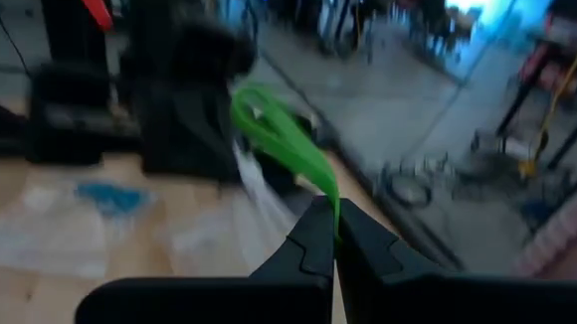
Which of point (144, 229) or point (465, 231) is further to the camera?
point (465, 231)

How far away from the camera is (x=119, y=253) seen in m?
0.387

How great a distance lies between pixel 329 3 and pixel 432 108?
75.70 inches

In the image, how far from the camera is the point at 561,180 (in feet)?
7.624

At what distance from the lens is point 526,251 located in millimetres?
868

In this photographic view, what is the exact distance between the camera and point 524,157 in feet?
7.551

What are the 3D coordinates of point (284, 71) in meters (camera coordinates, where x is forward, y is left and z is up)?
(3.280, 0.043, 0.926)

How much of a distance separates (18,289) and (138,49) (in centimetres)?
27.1

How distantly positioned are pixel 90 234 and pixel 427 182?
203.3cm

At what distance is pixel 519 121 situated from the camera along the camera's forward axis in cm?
271.6

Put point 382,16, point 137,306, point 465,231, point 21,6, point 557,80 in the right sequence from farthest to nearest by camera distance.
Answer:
1. point 382,16
2. point 21,6
3. point 557,80
4. point 465,231
5. point 137,306

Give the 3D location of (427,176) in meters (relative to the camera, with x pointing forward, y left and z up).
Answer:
(2.135, -0.929, -0.096)

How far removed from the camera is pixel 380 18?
14.569ft

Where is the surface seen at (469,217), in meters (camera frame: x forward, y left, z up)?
(1.878, -1.069, -0.326)

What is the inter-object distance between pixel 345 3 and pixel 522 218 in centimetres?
318.3

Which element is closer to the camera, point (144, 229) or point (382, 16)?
point (144, 229)

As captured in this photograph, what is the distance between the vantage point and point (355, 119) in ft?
8.751

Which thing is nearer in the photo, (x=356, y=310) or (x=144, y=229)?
(x=356, y=310)

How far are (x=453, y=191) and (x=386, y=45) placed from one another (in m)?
3.326

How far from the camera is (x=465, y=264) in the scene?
1.548 meters

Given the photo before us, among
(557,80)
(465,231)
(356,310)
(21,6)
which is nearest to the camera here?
(356,310)

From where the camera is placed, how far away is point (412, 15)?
435.2cm

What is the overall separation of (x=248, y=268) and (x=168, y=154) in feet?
0.803
